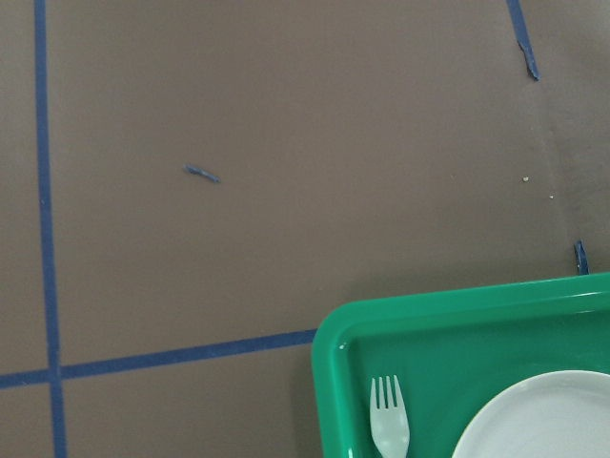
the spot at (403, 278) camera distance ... 13.1 inches
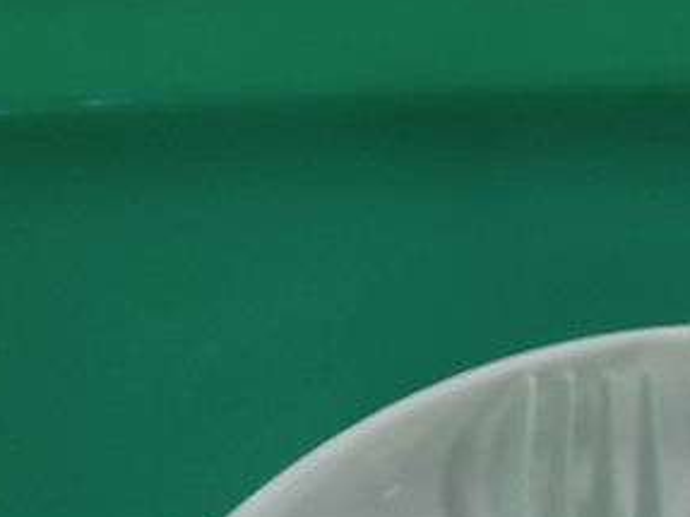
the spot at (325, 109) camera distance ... 6.5 inches
